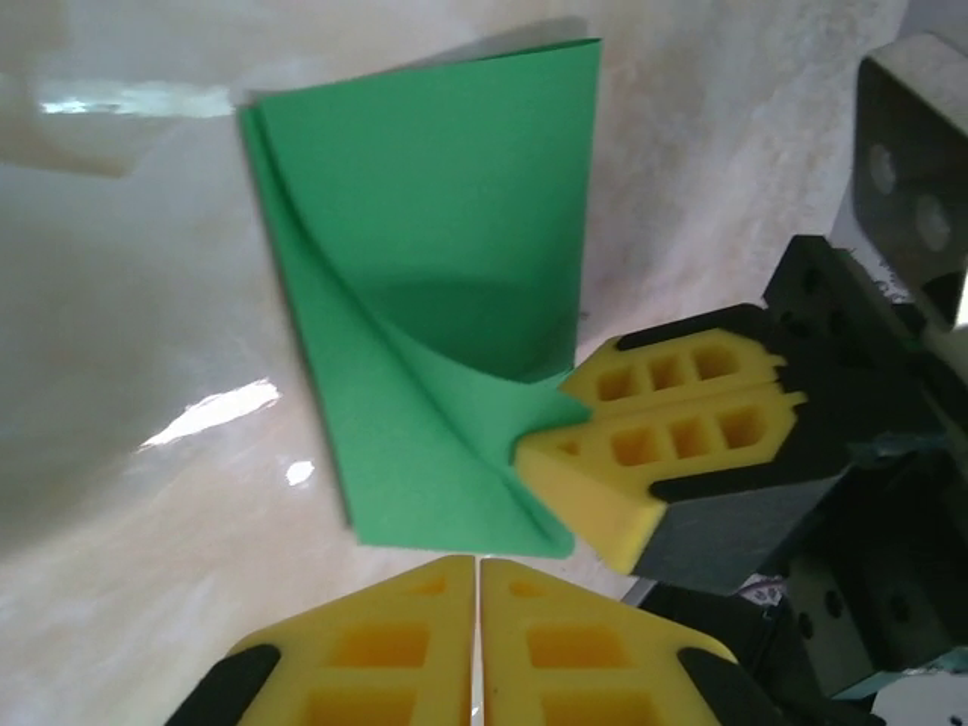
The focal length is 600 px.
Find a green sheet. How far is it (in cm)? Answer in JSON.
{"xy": [421, 192], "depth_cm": 11.9}
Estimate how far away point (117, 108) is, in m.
0.074
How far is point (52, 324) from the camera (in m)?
0.077
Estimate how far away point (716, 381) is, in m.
0.129
